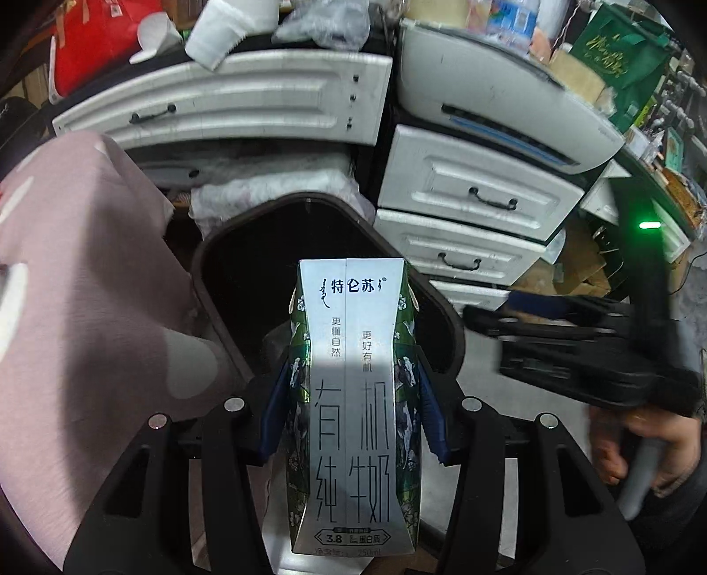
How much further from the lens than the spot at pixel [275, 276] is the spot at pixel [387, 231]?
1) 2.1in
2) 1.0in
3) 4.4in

3

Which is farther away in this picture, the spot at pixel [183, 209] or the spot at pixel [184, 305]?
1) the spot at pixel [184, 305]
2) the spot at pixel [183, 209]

2

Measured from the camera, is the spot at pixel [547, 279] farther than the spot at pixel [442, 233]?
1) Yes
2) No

1

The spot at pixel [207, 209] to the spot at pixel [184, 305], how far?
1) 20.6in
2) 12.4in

2

